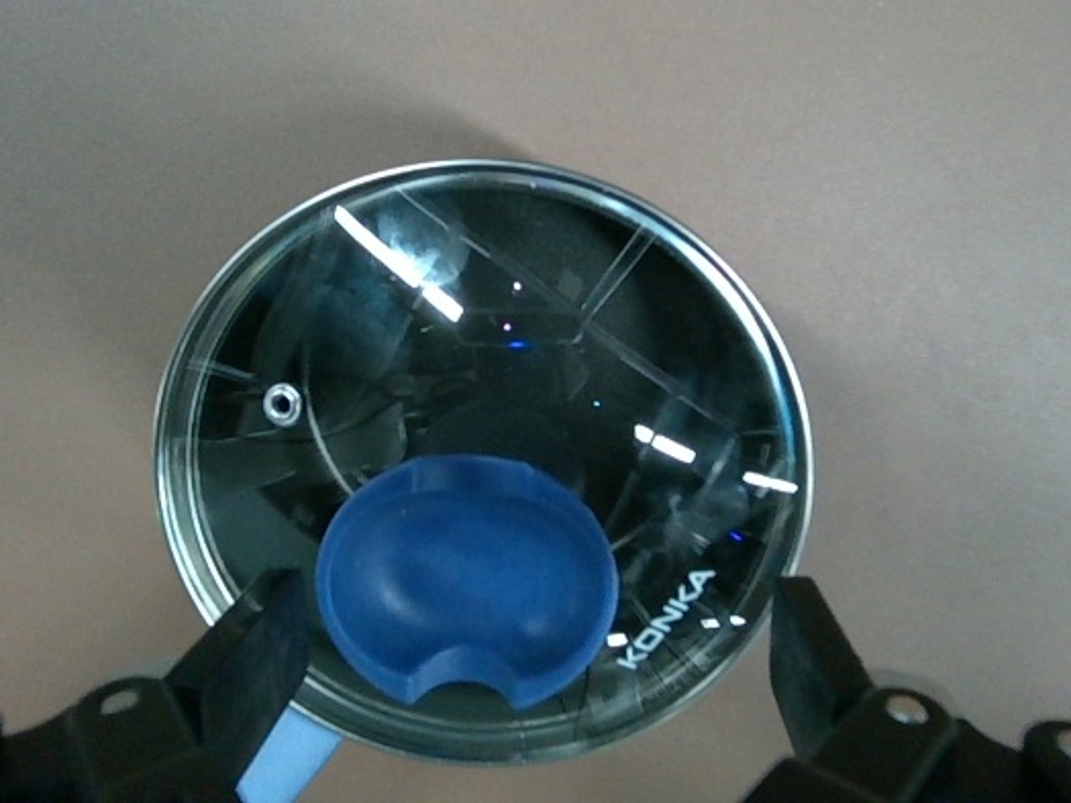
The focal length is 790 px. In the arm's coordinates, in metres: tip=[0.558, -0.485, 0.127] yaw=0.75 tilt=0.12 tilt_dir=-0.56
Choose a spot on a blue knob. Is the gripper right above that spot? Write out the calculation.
Blue knob: at (466, 581)
Where the gripper would land: (540, 621)
Offset right in the picture ≈ -0.015 m
Offset up in the picture ≈ 0.010 m
Picture right, in the arm's axes = (cos(yaw), sin(yaw)) = (cos(0.75), sin(0.75)) = (0.732, 0.682)
Picture up, in the arm's axes = (-sin(yaw), cos(yaw)) = (-0.682, 0.732)
Move = offset right * picture right + offset up * picture up = -0.015 * (0.732, 0.682) + 0.010 * (-0.682, 0.732) = (-0.018, -0.003) m
Target = tip + move = (0.558, -0.485) + (-0.018, -0.003) = (0.540, -0.488) m
Distance to move = sqrt((-0.018)^2 + (-0.003)^2) = 0.018 m
Lined up (within 0.02 m)? 0.018 < 0.02, so yes
